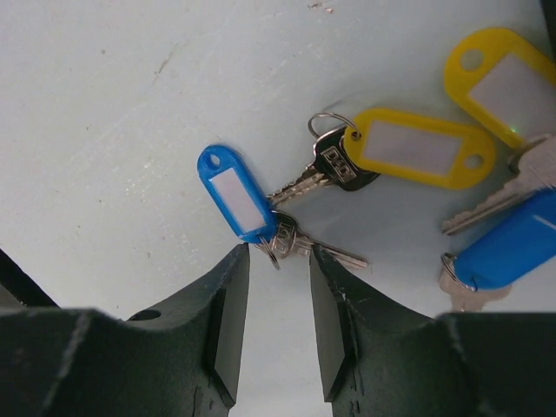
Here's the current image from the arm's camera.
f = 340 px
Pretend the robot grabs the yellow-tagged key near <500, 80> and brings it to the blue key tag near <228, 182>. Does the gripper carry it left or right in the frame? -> Left
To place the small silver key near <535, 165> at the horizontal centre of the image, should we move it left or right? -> Left
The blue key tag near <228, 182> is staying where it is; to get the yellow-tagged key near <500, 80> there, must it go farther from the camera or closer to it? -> Farther
